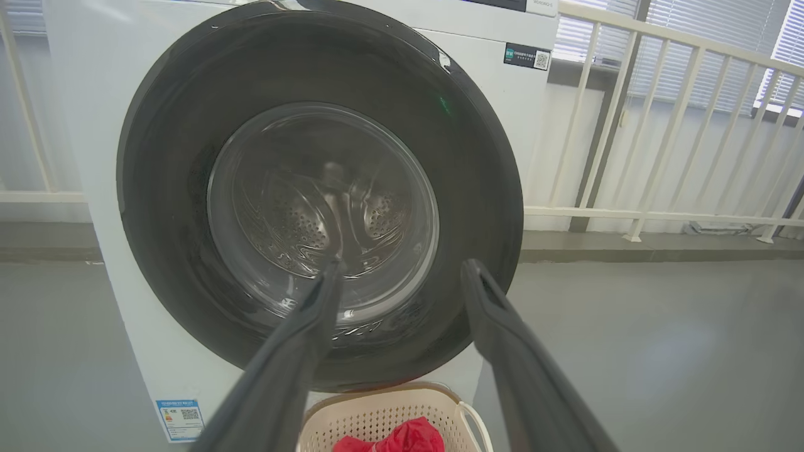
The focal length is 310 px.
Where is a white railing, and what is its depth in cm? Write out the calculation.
Position in the image: (730, 154)
Edges: (663, 219), (695, 36)
Apparent span = √((695 − 663)² + (219 − 36)²) = 186 px
Actual span ≈ 86.0 cm
Depth = focal length × actual span / apparent span = 310 × 86.0 / 186 = 143.3 cm
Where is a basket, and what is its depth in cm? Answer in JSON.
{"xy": [364, 416], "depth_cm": 52.6}
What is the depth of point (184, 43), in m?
0.284
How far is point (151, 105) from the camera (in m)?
0.306
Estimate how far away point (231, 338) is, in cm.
41.9
